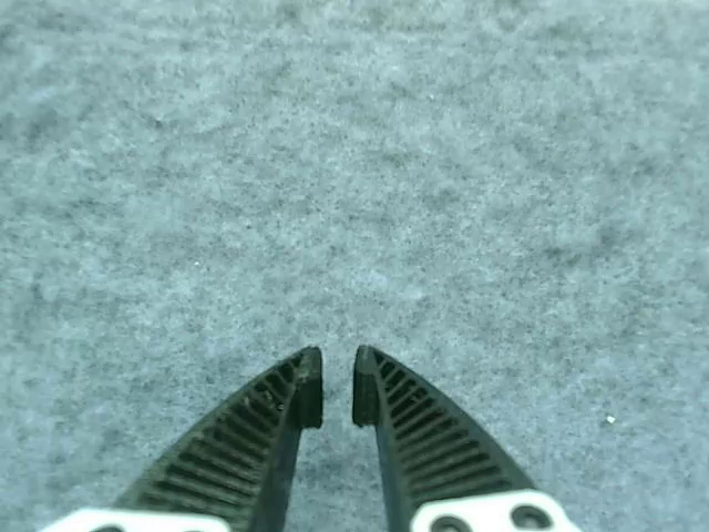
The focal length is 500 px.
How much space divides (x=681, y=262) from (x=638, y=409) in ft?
0.155

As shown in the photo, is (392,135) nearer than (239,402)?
No

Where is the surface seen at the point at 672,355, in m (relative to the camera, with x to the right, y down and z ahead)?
(0.091, 0.026, 0.149)

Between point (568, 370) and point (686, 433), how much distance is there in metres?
0.037

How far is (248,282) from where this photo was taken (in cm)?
15.1

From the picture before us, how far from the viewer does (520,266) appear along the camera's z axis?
0.154m

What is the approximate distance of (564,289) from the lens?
0.153 m

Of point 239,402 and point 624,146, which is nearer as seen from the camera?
point 239,402

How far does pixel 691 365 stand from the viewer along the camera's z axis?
0.148 metres

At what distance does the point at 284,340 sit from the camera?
0.485 ft

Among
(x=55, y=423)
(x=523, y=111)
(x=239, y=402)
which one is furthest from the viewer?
(x=523, y=111)

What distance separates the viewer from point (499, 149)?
0.161 metres

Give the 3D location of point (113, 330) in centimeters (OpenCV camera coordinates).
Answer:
(-7.5, 1.9, 14.8)

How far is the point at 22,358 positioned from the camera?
14.7cm

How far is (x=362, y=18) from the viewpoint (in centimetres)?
17.0

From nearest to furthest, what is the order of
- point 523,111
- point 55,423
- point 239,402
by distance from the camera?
1. point 239,402
2. point 55,423
3. point 523,111

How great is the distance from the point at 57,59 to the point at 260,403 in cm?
14.0

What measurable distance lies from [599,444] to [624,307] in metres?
0.041

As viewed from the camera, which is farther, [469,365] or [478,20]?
[478,20]

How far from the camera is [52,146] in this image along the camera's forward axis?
15.9cm

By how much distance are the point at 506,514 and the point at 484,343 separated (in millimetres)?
78

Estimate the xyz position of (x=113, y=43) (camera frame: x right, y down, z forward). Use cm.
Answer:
(-8.4, -7.4, 16.6)

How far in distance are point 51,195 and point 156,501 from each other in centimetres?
11.7
